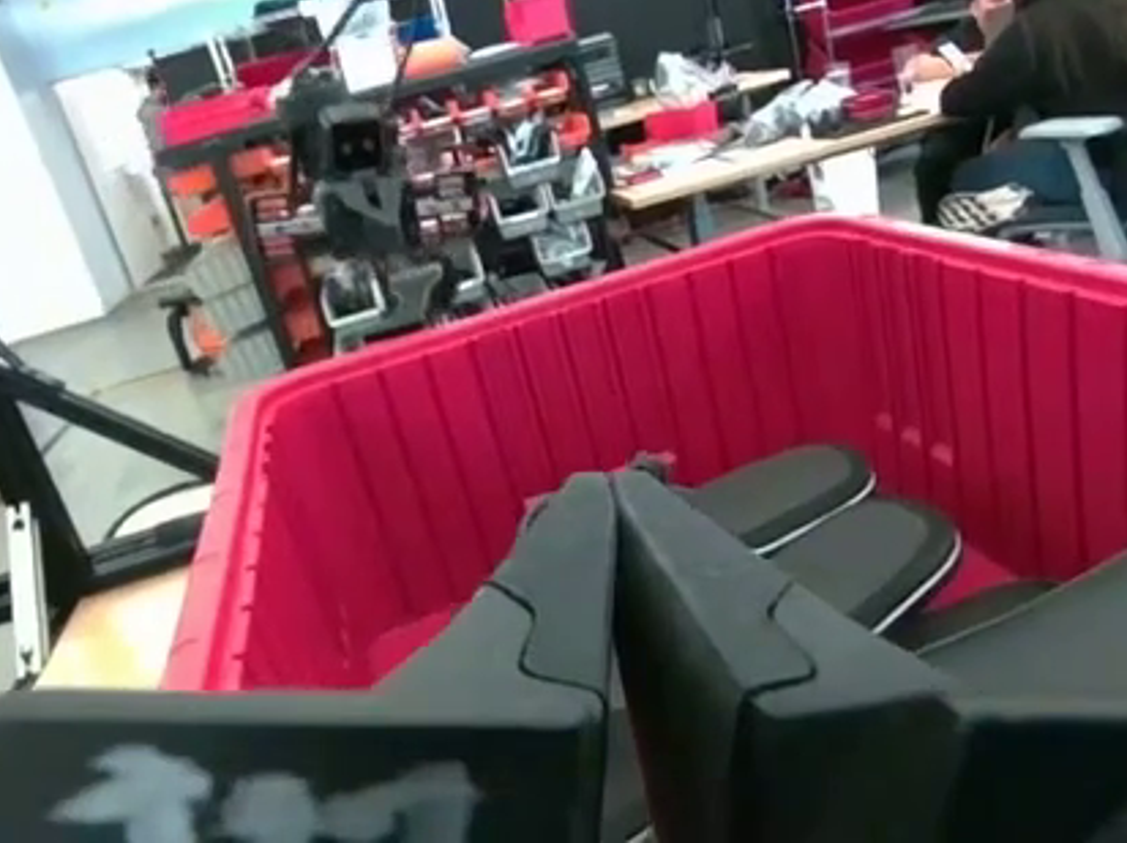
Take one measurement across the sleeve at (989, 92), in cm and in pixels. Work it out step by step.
Real size: about 23.2 cm
Edges: (964, 116), (1030, 55)
Size in pixels = sqrt((1030 - 964)^2 + (116 - 55)^2) = 90 px
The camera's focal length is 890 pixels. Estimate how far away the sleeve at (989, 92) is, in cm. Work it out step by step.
Distance = focal length * real size / size in pixels = 890 * 23.2 / 90 = 229.4 cm
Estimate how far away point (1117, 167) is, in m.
2.134
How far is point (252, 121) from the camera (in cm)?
259.6
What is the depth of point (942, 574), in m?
0.393
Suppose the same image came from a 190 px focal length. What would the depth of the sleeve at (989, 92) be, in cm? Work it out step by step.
Distance = focal length * real size / size in pixels = 190 * 23.2 / 90 = 49.0 cm
